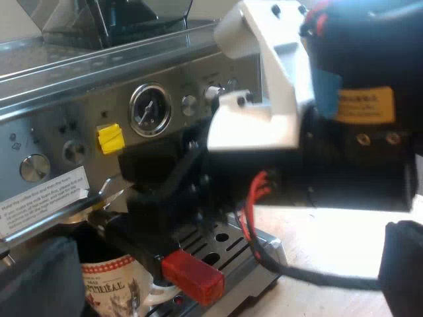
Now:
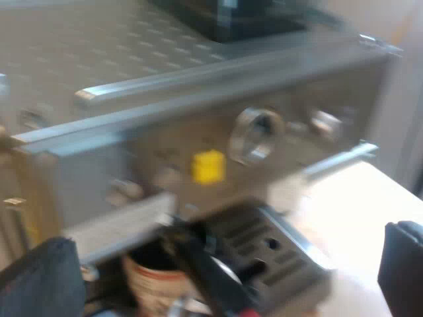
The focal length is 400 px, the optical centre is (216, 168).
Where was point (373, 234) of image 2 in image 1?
[314, 213]
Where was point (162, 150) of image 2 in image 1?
[62, 126]
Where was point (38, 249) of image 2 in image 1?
on the gripper
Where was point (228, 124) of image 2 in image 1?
[119, 100]
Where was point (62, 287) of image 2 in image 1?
on the gripper
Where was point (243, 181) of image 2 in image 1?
hidden
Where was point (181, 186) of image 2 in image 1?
[92, 161]
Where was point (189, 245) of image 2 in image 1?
[120, 222]
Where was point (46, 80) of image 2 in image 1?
out of view
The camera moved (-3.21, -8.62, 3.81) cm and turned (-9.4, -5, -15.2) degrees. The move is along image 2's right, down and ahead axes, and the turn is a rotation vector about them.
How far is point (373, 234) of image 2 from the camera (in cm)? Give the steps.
In image 1: (314, 213)
Lens distortion: small
With the camera's turn undone = (314, 213) rotated by (9.4, 5, 15.2) degrees = (343, 177)
Parallax in y = 177 − 234 = -57 px
Pixels from centre = 177 − 168 = 9 px
Depth = (focal length × move down − pixels from centre × move ahead) ÷ parallax = (400 × (-8.62) − 9 × 3.81) ÷ (-57) = (-3448 − 34.29) ÷ (-57) = -3482.29 ÷ (-57) = 61.1 cm
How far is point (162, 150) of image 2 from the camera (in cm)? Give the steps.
In image 1: (62, 126)
Lens distortion: small
With the camera's turn undone = (62, 126) rotated by (9.4, 5, 15.2) degrees = (121, 25)
Parallax in y = 25 − 150 = -125 px
Pixels from centre = 25 − 168 = -143 px
Depth = (focal length × move down − pixels from centre × move ahead) ÷ parallax = (400 × (-8.62) − (-143) × 3.81) ÷ (-125) = (-3448 − (-544.83)) ÷ (-125) = -2903.17 ÷ (-125) = 23.2 cm
